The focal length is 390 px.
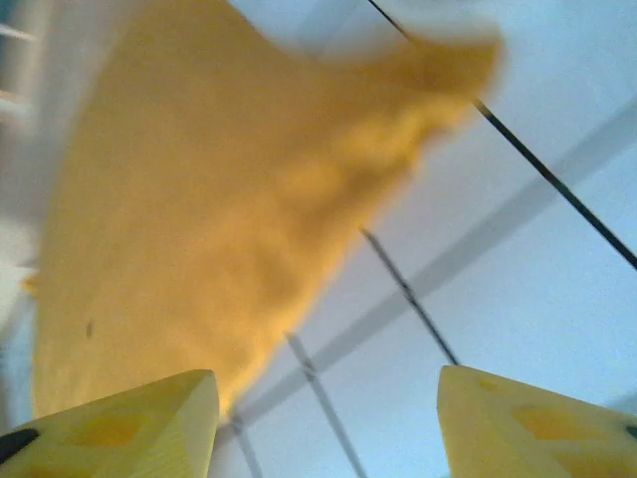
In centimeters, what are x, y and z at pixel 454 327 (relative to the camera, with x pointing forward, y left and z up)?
(22.2, -7.7, -4.8)

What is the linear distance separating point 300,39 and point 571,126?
0.208m

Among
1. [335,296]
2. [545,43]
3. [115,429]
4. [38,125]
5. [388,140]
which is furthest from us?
[38,125]

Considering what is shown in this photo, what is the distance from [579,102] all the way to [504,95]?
3.6 centimetres

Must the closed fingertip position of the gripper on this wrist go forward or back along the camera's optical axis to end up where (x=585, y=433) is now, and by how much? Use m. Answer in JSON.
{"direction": "back", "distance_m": 0.031}

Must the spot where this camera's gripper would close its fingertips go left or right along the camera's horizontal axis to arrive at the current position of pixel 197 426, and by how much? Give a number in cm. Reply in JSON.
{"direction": "left", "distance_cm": 2.7}

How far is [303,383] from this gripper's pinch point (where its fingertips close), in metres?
0.209

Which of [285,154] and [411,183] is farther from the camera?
[285,154]

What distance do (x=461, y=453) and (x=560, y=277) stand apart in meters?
0.146

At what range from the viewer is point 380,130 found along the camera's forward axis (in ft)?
0.806

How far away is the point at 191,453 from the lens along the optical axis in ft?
0.253

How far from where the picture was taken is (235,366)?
0.319 meters

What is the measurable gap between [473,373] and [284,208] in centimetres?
22.0

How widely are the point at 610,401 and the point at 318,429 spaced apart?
178 millimetres

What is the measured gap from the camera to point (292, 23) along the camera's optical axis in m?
0.313

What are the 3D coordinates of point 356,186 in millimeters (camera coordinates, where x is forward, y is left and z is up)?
(261, -26, 37)

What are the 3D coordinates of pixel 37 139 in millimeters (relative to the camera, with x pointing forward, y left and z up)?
(489, 353, 130)

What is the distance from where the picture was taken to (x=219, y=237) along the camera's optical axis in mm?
318

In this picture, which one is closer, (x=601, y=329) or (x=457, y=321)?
(x=601, y=329)

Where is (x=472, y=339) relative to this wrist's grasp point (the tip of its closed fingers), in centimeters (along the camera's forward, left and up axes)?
(12.3, -8.3, -1.8)

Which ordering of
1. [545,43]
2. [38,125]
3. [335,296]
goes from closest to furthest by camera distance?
1. [545,43]
2. [335,296]
3. [38,125]

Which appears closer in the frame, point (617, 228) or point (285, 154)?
point (617, 228)

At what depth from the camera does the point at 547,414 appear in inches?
2.73

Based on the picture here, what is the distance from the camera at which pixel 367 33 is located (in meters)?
0.268

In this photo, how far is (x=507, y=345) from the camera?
0.671 ft

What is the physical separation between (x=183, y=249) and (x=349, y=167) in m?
0.169

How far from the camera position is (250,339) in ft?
1.020
